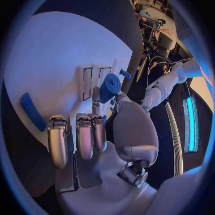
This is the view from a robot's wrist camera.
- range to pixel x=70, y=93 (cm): 10
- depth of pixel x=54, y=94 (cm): 7
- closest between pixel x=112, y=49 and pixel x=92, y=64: pixel x=92, y=64
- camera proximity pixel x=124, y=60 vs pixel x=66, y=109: pixel x=66, y=109
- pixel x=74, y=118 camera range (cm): 13
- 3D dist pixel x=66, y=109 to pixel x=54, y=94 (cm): 4
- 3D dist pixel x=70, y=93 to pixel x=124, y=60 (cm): 22
